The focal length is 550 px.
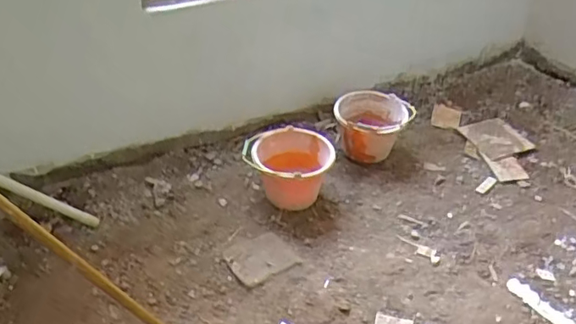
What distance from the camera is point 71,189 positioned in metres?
1.989

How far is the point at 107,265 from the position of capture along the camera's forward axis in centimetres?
173.5

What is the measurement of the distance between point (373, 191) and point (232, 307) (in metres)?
0.690

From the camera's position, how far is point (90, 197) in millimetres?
1980

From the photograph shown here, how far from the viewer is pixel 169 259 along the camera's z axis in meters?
1.743

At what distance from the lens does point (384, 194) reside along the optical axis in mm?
1988

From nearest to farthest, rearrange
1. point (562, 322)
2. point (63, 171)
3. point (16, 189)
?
point (562, 322) < point (16, 189) < point (63, 171)

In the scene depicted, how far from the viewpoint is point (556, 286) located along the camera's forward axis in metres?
1.646

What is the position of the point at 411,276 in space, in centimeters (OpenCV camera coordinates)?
(37.4, 34.8, 168.1)

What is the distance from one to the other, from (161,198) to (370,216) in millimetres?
741

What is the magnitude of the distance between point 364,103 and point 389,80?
1.151 ft

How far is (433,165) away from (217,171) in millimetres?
818

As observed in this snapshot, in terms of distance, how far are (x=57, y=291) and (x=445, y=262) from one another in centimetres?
119.3

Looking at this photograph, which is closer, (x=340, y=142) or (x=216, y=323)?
(x=216, y=323)

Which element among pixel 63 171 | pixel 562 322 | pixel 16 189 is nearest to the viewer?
pixel 562 322

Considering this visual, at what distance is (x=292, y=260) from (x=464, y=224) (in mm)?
596

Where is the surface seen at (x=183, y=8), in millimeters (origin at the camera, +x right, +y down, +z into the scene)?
(-383, -560, 2031)

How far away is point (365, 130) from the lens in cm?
203.7

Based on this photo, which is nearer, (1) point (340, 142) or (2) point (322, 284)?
(2) point (322, 284)

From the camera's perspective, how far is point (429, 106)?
230.7 centimetres

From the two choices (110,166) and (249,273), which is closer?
(249,273)

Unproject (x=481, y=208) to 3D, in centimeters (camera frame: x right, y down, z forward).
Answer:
(66.7, 15.9, 190.9)

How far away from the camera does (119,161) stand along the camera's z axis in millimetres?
2067
